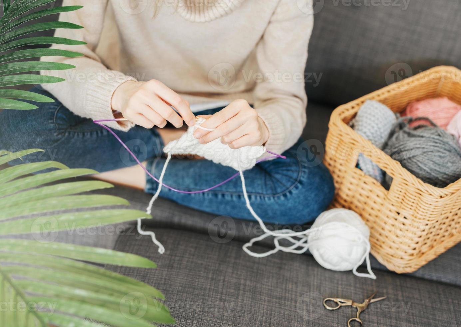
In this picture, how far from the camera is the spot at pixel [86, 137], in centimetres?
~83.2 cm
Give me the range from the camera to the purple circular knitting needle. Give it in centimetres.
~74.7 cm
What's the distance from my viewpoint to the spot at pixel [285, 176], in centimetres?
~85.3 cm
